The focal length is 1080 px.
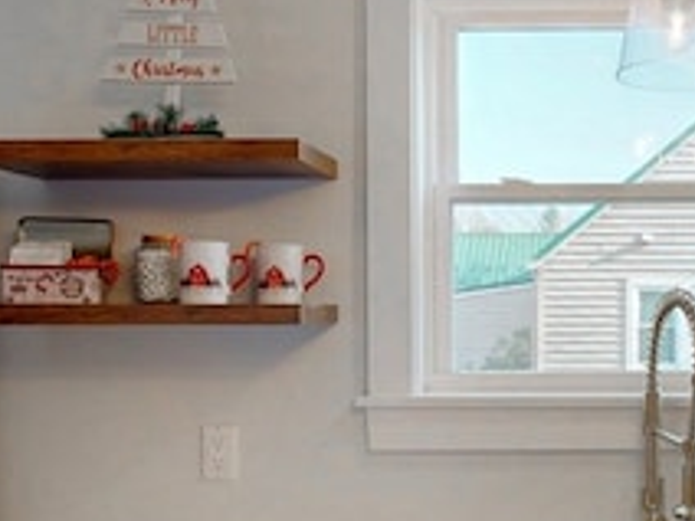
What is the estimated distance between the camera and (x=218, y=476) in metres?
2.23

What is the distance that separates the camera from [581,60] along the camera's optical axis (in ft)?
7.29

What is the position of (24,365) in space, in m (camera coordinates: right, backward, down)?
(-0.61, -2.31, 0.21)

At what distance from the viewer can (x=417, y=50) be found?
2.21 metres

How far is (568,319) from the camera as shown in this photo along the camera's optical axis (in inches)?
86.3

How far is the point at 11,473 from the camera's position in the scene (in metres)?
2.30

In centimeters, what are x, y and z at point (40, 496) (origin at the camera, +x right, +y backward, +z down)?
(-58, -229, 47)

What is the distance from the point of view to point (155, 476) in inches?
88.6

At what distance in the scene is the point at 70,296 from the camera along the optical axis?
6.87 ft

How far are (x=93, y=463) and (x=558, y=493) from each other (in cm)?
92

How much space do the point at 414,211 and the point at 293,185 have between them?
0.24 m

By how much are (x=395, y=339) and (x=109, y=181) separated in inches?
24.9

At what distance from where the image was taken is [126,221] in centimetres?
227

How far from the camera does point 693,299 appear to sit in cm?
195

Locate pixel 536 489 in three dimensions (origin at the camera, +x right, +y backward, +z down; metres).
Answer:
(0.37, -2.10, 0.46)

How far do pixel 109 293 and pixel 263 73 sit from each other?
1.70 ft

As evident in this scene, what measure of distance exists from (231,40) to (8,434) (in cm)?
89

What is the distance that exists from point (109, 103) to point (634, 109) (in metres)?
1.04
